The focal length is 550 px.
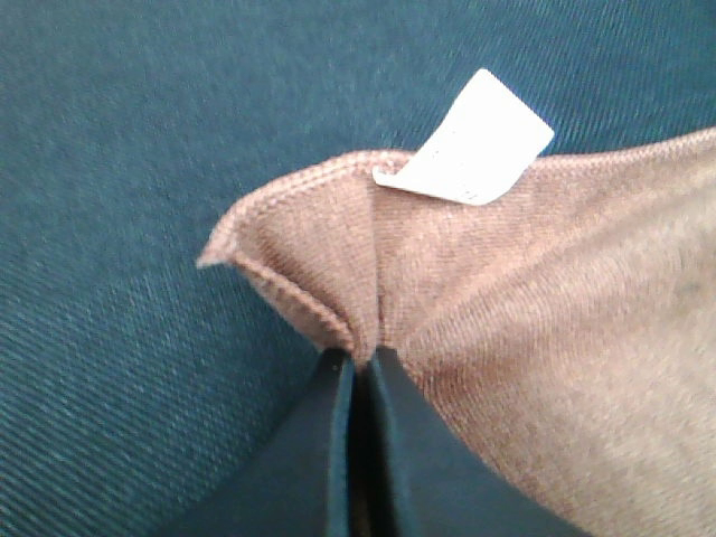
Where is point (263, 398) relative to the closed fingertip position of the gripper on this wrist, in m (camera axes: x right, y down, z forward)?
(-0.023, 0.007, 0.018)

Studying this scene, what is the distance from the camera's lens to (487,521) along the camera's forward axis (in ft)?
0.199

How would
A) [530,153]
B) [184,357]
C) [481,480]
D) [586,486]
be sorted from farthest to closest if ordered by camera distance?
[530,153] → [184,357] → [586,486] → [481,480]

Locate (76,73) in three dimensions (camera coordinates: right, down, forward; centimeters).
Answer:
(-10.1, -6.2, 20.2)

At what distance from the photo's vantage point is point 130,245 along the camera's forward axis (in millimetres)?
165

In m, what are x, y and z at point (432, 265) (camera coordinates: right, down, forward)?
(0.021, 0.006, 0.149)

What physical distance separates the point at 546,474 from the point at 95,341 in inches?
4.64

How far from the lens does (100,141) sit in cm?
18.7

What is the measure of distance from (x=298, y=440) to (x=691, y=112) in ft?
0.562

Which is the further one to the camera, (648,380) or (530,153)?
(530,153)

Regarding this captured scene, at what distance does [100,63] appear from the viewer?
0.672 ft

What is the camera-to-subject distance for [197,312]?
152mm

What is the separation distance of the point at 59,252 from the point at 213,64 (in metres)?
0.086

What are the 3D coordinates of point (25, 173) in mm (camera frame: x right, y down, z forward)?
(-107, -23, 181)

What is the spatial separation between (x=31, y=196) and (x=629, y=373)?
7.11 inches

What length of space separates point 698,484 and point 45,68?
23.8 cm

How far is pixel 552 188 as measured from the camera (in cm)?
16.3

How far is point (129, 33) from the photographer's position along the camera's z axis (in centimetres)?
21.2

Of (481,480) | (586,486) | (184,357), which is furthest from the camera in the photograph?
(184,357)

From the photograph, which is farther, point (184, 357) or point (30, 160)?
point (30, 160)

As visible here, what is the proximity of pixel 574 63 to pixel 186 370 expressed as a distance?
164 millimetres

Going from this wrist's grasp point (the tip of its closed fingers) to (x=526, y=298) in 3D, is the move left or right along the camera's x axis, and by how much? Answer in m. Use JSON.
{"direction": "right", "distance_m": 0.045}

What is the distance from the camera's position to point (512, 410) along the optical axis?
5.23 inches

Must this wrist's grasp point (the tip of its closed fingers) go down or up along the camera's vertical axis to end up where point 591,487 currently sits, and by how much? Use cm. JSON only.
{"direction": "down", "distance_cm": 2.3}

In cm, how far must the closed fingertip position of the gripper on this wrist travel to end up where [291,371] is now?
2.7

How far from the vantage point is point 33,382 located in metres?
0.144

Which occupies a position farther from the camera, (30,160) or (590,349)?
(30,160)
